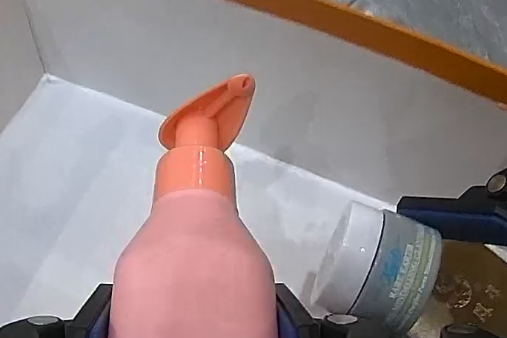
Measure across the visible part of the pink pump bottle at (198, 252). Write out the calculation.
Real size ≈ 3.4 cm
Opposite edges: (120, 255), (263, 251)
Apparent size = √((263 - 120)² + (255 - 251)²) = 143 px
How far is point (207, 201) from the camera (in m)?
0.15
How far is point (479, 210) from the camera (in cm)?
15.3
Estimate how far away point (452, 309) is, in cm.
20.0
